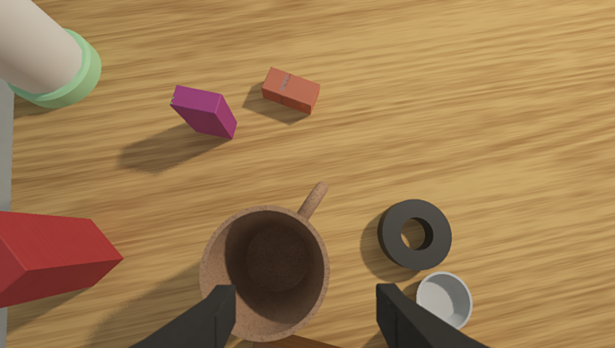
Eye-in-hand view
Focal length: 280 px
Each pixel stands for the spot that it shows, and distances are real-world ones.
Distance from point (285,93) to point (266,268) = 182 mm
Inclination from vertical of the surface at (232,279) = 3°
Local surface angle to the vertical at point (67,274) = 0°
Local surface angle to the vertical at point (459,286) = 26°
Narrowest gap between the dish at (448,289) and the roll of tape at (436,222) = 5 mm
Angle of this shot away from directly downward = 13°
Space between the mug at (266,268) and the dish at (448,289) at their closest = 100 mm
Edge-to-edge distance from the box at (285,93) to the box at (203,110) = 41 mm
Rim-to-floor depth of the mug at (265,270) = 107 mm
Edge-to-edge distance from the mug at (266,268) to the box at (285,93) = 94 mm
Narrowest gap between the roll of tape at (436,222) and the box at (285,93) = 133 mm
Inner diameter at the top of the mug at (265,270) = 75 mm
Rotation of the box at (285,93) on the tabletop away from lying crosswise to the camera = 21°
